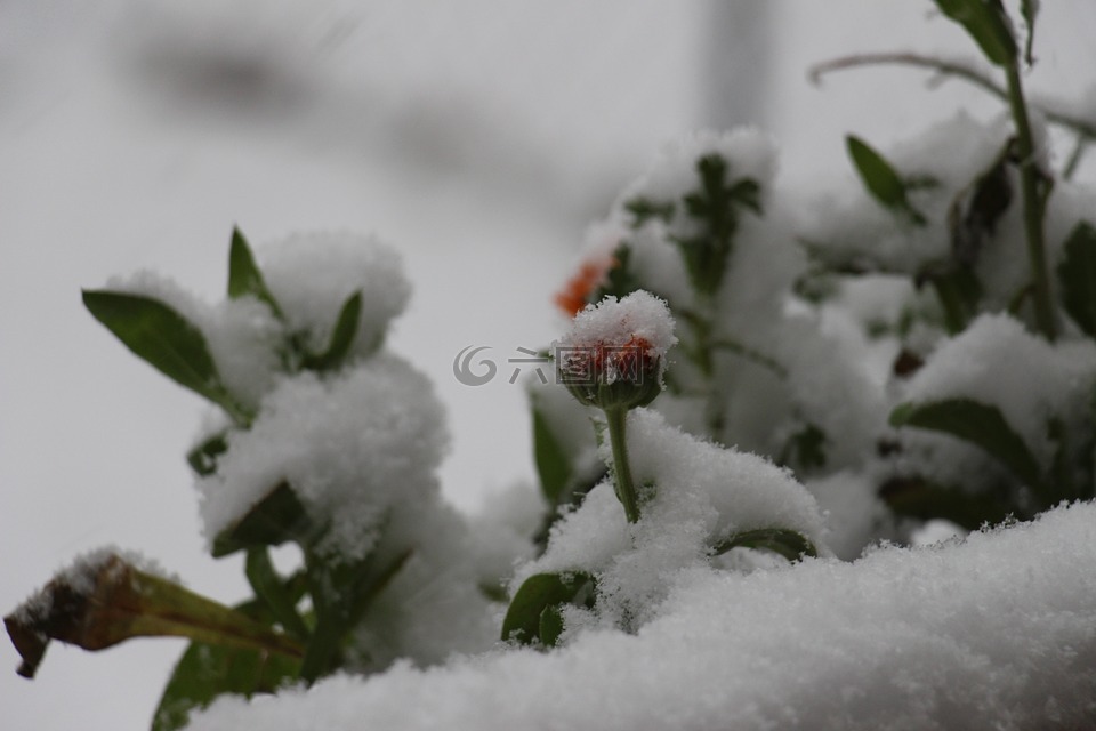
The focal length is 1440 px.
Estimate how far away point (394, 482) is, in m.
0.271
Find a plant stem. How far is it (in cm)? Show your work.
Position in the image: (1032, 202)
Edge pixels: (1014, 61), (1048, 339)
Apparent span = √((1048 - 1014)² + (339 - 61)²) = 280 px
True span ≈ 5.8 cm
Distance from the camera = focal length · true span / apparent span = 1440 · 5.8 / 280 = 29.8 cm
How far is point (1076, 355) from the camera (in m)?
0.293
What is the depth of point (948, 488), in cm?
28.9
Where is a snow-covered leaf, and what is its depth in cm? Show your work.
Position in the image: (162, 342)
Edge pixels: (85, 290), (244, 415)
Apparent span = √((244 - 85)² + (415 - 290)²) = 202 px
True span ≈ 3.8 cm
Distance from the camera = focal length · true span / apparent span = 1440 · 3.8 / 202 = 27.1 cm
